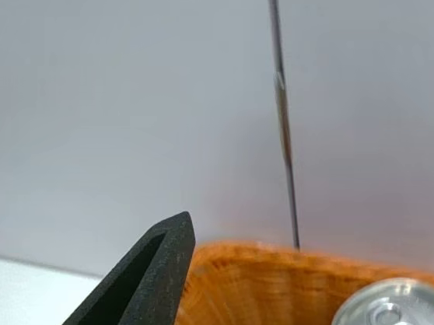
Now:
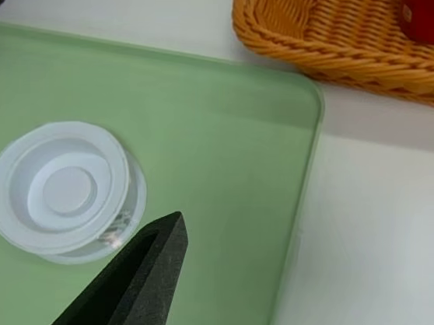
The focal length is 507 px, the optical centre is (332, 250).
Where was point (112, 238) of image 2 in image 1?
out of view
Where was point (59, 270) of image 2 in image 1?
out of view
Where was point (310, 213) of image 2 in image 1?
out of view
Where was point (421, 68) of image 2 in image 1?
out of view
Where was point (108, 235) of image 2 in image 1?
out of view
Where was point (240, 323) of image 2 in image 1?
out of view
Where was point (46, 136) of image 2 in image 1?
out of view
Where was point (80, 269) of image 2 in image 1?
out of view
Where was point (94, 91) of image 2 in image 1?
out of view
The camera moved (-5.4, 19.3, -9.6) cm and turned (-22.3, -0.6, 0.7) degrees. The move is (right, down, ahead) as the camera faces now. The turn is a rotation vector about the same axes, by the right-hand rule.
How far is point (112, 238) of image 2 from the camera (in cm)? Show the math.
In image 1: out of view, so can't triangulate
Estimated depth: about 38.7 cm
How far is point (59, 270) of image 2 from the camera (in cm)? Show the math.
In image 1: out of view, so can't triangulate
Estimated depth: about 38.7 cm
